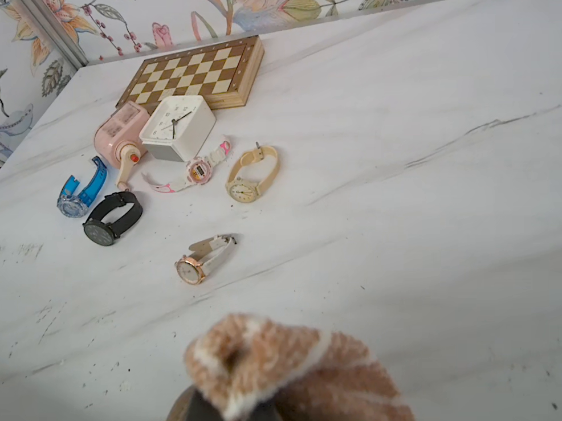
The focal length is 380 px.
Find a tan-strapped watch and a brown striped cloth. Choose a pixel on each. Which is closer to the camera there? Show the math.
Tan-strapped watch: at (245, 190), depth: about 42.9 cm
Brown striped cloth: at (332, 368), depth: about 8.7 cm
Comparison: 8.7 < 42.9
Answer: brown striped cloth
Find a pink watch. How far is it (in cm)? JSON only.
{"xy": [199, 168], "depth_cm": 48.2}
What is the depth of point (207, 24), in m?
0.753
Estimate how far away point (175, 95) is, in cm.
59.6
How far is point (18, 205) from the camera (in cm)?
65.1
